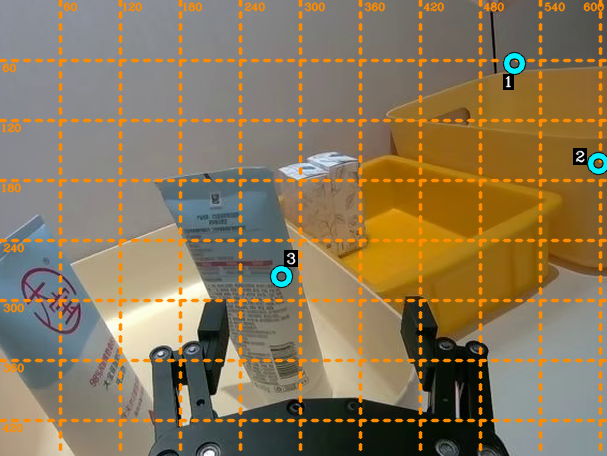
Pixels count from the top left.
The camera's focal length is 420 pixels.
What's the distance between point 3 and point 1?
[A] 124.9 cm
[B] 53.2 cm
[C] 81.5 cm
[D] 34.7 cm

[B]

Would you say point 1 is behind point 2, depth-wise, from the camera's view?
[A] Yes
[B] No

[A]

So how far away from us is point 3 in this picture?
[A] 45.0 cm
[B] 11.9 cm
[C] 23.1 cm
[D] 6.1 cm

[C]

